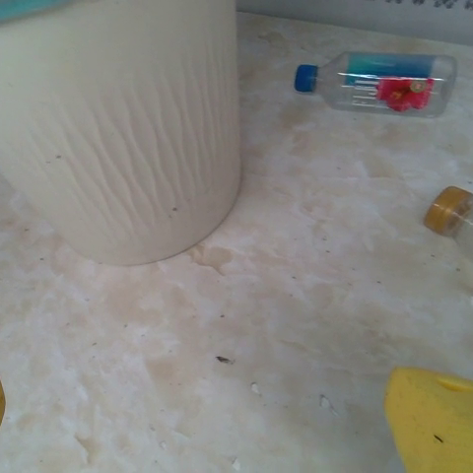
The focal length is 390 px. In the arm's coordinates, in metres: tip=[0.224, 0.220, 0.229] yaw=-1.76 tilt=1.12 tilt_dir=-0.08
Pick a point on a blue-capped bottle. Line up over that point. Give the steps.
Blue-capped bottle: at (382, 84)
Spot straight below the gripper: below the picture
Gap right in the picture ≈ 0.174 m
Gap up in the picture ≈ 0.355 m
Picture right, in the arm's axes = (cos(yaw), sin(yaw)) = (cos(-1.76), sin(-1.76)) = (-0.188, -0.982)
Picture up, in the arm's axes = (-sin(yaw), cos(yaw)) = (0.982, -0.188)
Move = gap right × picture right + gap up × picture up = 0.174 × (-0.188, -0.982) + 0.355 × (0.982, -0.188) = (0.316, -0.238) m
Target = tip + move = (0.224, 0.220) + (0.316, -0.238) = (0.540, -0.018) m
Distance to move = √(0.316² + (-0.238)²) = 0.396 m
Lined up before the move (within 0.02 m)? 0.396 ≥ 0.02, so no
